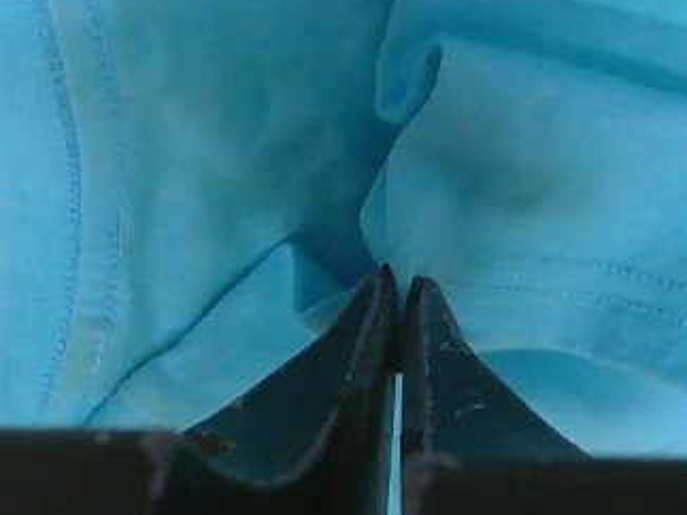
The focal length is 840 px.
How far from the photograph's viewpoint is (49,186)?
5.90 inches

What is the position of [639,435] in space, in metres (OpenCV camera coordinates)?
(0.074, 0.044, 0.204)

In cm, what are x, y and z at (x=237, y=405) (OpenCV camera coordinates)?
(-1.1, 1.5, 9.1)

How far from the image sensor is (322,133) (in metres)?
0.161

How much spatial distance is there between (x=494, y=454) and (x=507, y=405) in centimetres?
1.3

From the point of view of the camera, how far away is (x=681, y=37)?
15.7 cm

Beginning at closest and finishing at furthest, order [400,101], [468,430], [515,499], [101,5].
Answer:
1. [515,499]
2. [468,430]
3. [101,5]
4. [400,101]

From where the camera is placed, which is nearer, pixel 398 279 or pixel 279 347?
pixel 398 279

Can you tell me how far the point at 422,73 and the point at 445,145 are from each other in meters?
0.014

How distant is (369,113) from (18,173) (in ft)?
0.208

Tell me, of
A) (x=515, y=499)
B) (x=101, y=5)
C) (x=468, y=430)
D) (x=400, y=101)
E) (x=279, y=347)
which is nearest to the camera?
(x=515, y=499)

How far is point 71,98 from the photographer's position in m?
0.142

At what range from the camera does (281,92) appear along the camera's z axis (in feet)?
0.507

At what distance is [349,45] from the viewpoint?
0.501 ft

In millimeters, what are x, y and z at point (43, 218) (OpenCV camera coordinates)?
(-52, -7, 153)

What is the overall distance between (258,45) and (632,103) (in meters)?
0.070

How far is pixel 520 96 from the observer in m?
0.147

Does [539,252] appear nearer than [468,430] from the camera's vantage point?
No

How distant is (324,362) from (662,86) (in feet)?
0.326

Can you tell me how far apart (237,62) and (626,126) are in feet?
0.239

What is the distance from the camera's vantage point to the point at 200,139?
6.07 inches

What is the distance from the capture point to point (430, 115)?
0.488 feet

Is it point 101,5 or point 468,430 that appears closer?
point 468,430
